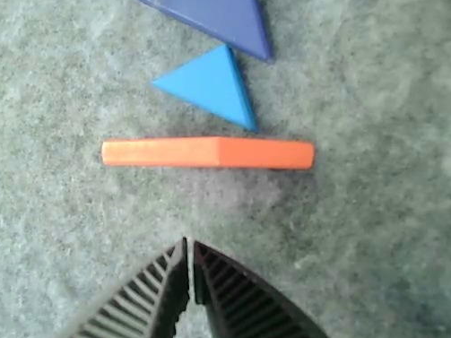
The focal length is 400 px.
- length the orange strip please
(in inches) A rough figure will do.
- 3 in
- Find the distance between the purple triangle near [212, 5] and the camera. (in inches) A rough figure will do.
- 7 in
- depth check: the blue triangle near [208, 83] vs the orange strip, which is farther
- the blue triangle
